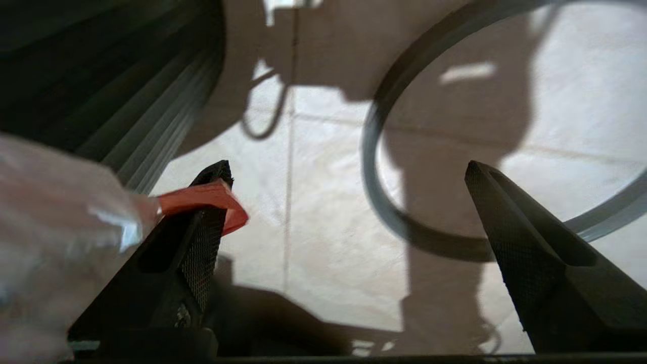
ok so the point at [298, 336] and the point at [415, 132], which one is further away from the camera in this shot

The point at [298, 336].

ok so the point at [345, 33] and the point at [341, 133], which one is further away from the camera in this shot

The point at [341, 133].

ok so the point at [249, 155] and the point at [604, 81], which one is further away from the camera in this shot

The point at [249, 155].

